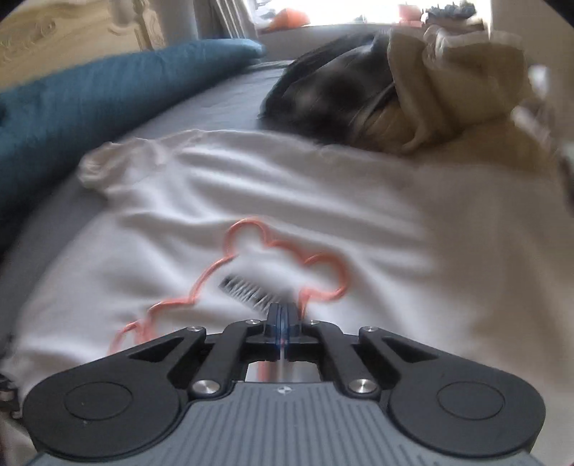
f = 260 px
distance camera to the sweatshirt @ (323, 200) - 224 mm
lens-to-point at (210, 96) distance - 642 mm
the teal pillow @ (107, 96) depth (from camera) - 509 mm
